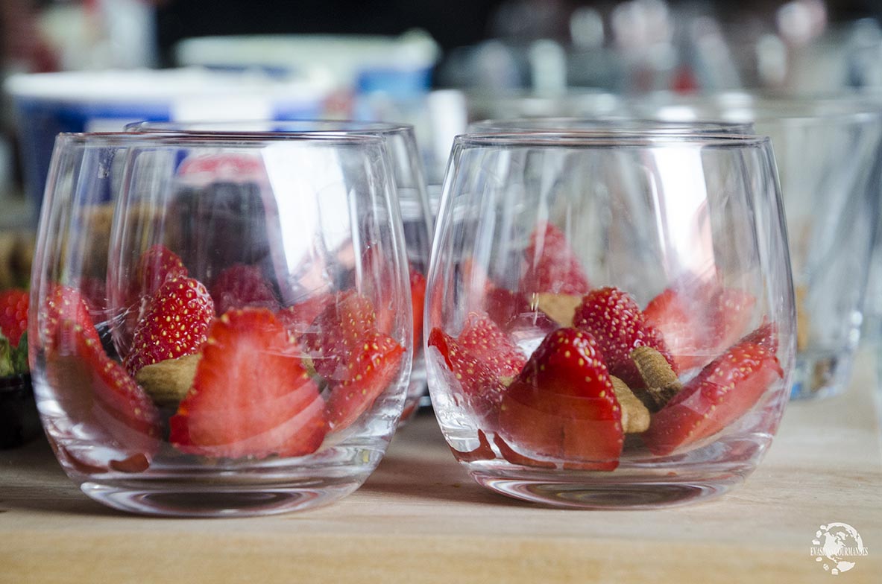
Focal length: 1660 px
Q1. Can you tell me whether the sliced strawberry at column 95, row 380 or the glass base at column 215, row 498 is the bigger object? Answer in JSON.
A1. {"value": "glass base"}

Q2. Length of the glass rim at column 215, row 139 in mm? Answer in JSON.
A2. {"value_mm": 76}

Q3. What gripper opening do I need for the stemless glass tumbler at column 218, row 318 in mm? Answer in JSON.
A3. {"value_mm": 89}

